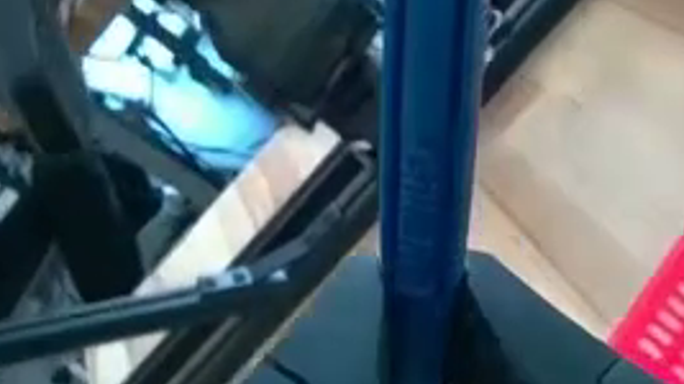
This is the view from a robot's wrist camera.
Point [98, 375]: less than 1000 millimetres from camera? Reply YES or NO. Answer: YES.
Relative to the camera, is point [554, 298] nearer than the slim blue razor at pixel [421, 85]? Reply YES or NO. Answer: NO.
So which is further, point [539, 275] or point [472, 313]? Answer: Point [539, 275].
